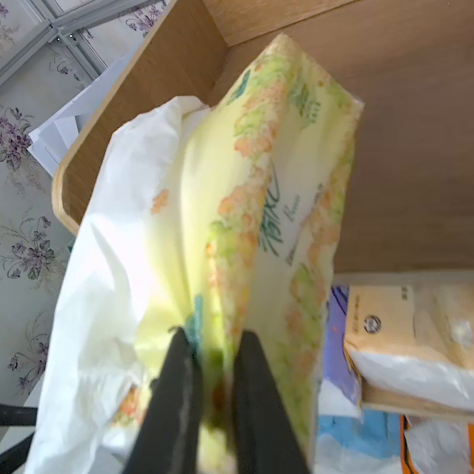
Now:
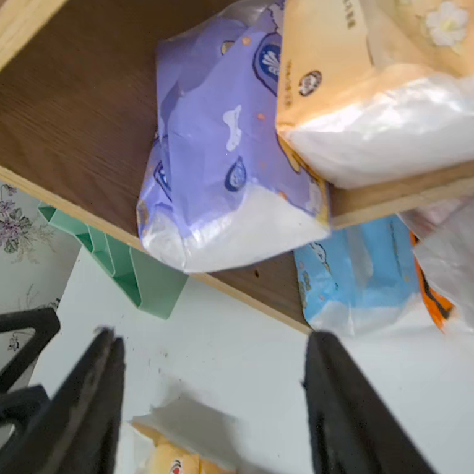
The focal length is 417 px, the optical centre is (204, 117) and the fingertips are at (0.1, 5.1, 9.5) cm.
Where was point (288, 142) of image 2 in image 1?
[350, 354]
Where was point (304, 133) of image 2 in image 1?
[362, 355]
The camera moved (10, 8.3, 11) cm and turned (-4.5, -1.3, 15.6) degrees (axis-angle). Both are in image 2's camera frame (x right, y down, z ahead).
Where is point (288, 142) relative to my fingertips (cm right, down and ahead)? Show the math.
Match in image 1: (350, 354)
Lens distortion: small, but non-square pixels can throw off triangulation
Estimated depth ≈ 17.2 cm
Right of the camera = (x - centre x) · depth / focal length = (288 - 204) · 17.2 / 417 = 3.5 cm
Down from the camera = (y - centre y) · depth / focal length = (142 - 117) · 17.2 / 417 = 1.0 cm
Offset = (right, down, depth) - fingertips = (3.5, 1.0, 17.2) - (0.1, 5.1, 9.5) = (3.4, -4.1, 7.7) cm
Would the fingertips close on that exact spot? no
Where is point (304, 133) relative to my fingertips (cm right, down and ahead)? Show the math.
Match in image 1: (362, 355)
Lens distortion: small, but non-square pixels can throw off triangulation
Estimated depth ≈ 16.3 cm
Right of the camera = (x - centre x) · depth / focal length = (304 - 204) · 16.3 / 417 = 3.9 cm
Down from the camera = (y - centre y) · depth / focal length = (133 - 117) · 16.3 / 417 = 0.6 cm
Offset = (right, down, depth) - fingertips = (3.9, 0.6, 16.3) - (0.1, 5.1, 9.5) = (3.8, -4.5, 6.8) cm
Would the fingertips close on that exact spot? no
